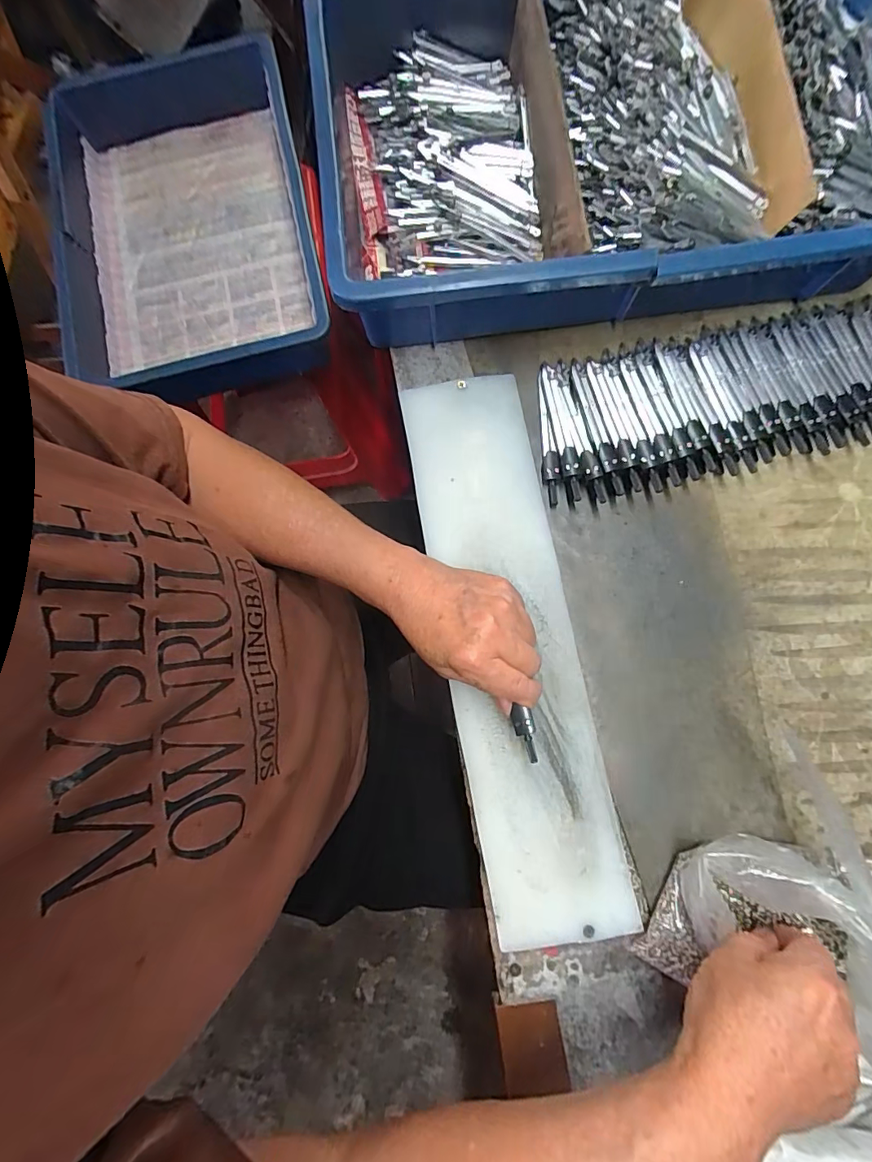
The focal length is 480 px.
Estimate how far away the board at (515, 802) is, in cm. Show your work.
Endpoints: (460, 378), (573, 944)
Actual size ≈ 41.5 cm
Apparent size = sqrt((573 - 460)^2 + (944 - 378)^2) = 577 px
Distance from the camera = focal length * actual size / apparent size = 480 * 41.5 / 577 = 34.5 cm
